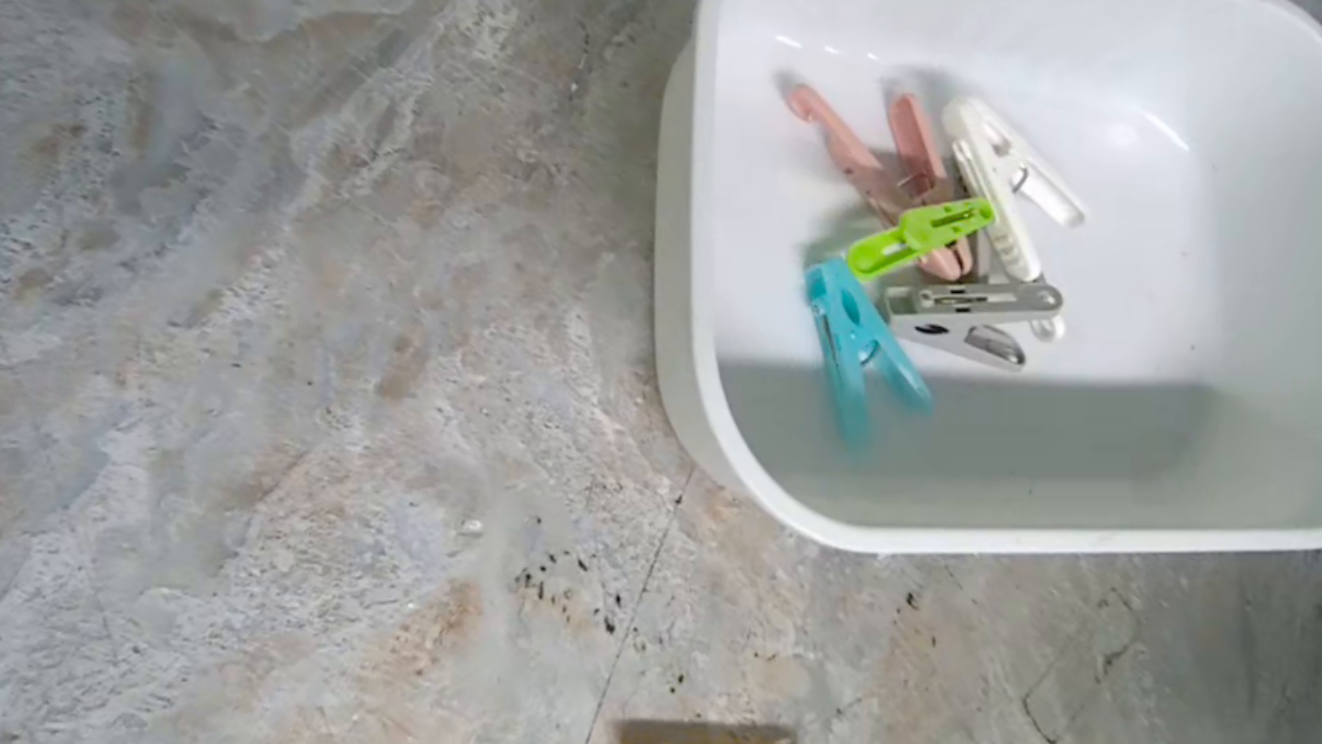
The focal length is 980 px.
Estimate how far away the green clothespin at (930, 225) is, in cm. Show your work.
Physical span ≈ 5.0 cm
Opposite edges: (846, 263), (987, 201)
Span in the image = sqrt((987 - 846)^2 + (263 - 201)^2) = 154 px
Depth = focal length * physical span / span in the image = 980 * 5.0 / 154 = 31.8 cm
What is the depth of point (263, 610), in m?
0.248
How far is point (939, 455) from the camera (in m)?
0.323
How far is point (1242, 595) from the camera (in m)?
0.364
